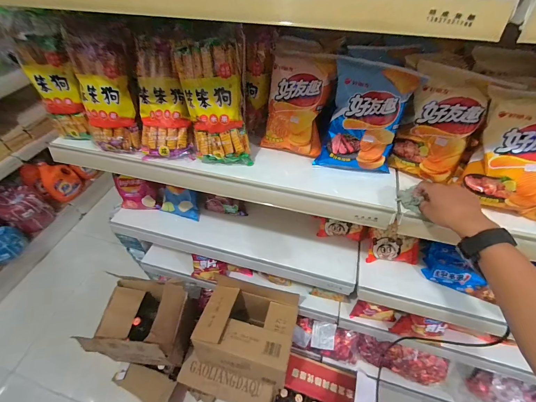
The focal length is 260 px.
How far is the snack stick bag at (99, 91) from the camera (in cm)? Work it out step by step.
Endpoints: (89, 17), (128, 152)
True span ≈ 31.1 cm
Span in pixels = √((128 - 89)² + (152 - 17)²) = 141 px
Distance from the camera = focal length · true span / span in pixels = 260 · 31.1 / 141 = 57.3 cm
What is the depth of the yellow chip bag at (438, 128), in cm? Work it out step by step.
Endpoints: (460, 79), (415, 176)
True span ≈ 21.5 cm
Span in pixels = √((460 - 415)² + (176 - 79)²) = 107 px
Distance from the camera = focal length · true span / span in pixels = 260 · 21.5 / 107 = 52.2 cm
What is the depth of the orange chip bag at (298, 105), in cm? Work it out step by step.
Endpoints: (309, 41), (291, 152)
True span ≈ 25.2 cm
Span in pixels = √((309 - 291)² + (152 - 41)²) = 112 px
Distance from the camera = focal length · true span / span in pixels = 260 · 25.2 / 112 = 58.5 cm
